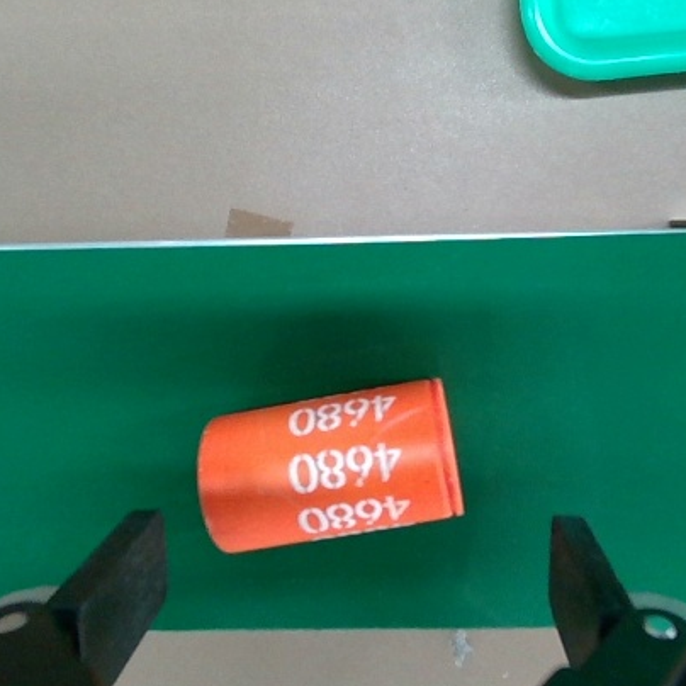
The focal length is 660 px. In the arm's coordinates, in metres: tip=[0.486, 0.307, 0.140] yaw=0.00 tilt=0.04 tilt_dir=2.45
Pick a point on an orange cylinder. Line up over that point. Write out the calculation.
Orange cylinder: pixel (330, 467)
Where the gripper would land: (372, 482)
Offset right in the picture ≈ -0.013 m
Offset up in the picture ≈ 0.004 m
Picture right, in the arm's axes = (cos(yaw), sin(yaw)) = (cos(0.00), sin(0.00)) = (1.000, 0.000)
Picture up, in the arm's axes = (-sin(yaw), cos(yaw)) = (0.000, 1.000)
Move = offset right × picture right + offset up × picture up = -0.013 × (1.000, 0.000) + 0.004 × (0.000, 1.000) = (-0.013, 0.004) m
New position = tip + move = (0.486, 0.307) + (-0.013, 0.004) = (0.473, 0.311) m
Length of the move = √((-0.013)² + 0.004²) = 0.014 m
Lined up before moving (within 0.02 m)? 0.014 < 0.02, so yes
